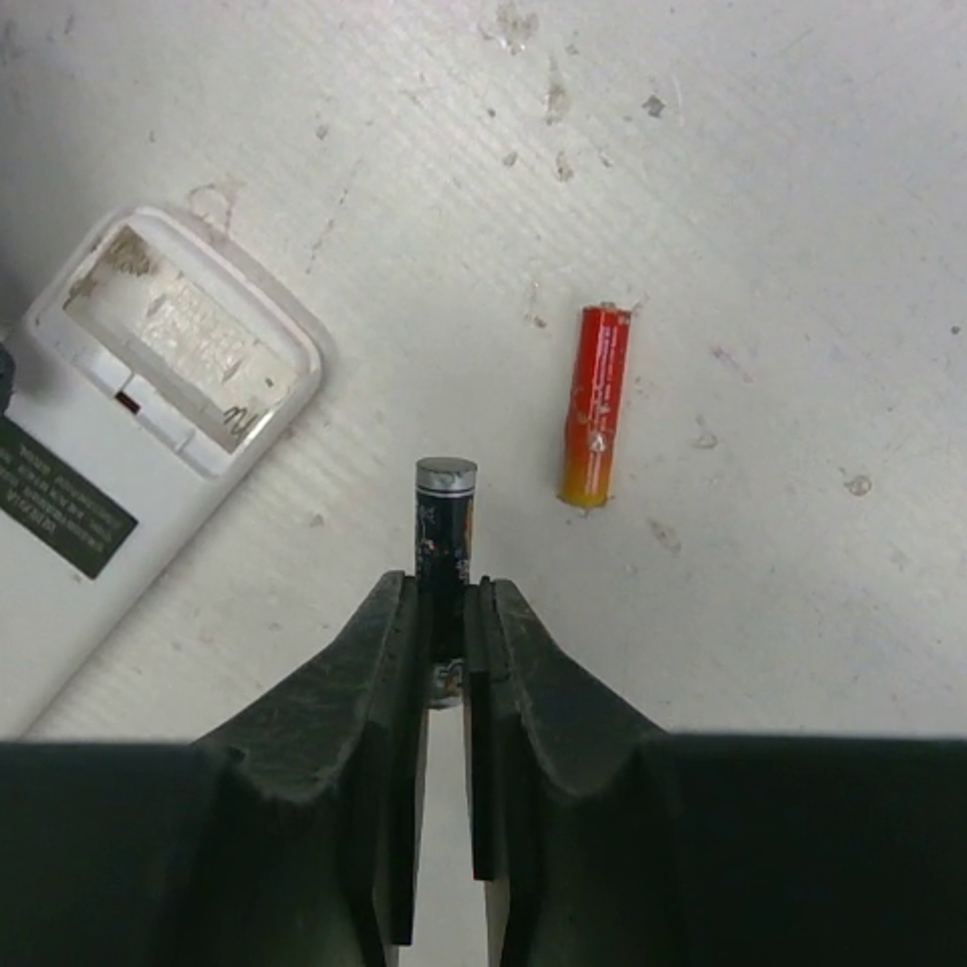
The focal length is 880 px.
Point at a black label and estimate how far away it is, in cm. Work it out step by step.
Pixel: (9, 468)
Edge pixels: (21, 525), (66, 466)
Apparent size = √((66 - 21)² + (525 - 466)²) = 74 px
True size ≈ 1.6 cm
Distance from the camera = focal length · true size / apparent size = 880 · 1.6 / 74 = 19.0 cm
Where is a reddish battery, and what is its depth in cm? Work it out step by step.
Pixel: (597, 383)
Edge pixels: (581, 507), (606, 305)
Apparent size = √((606 - 581)² + (507 - 305)²) = 204 px
True size ≈ 4.3 cm
Distance from the camera = focal length · true size / apparent size = 880 · 4.3 / 204 = 18.5 cm
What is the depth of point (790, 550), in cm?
20.0
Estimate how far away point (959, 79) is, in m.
0.180
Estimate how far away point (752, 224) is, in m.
0.186
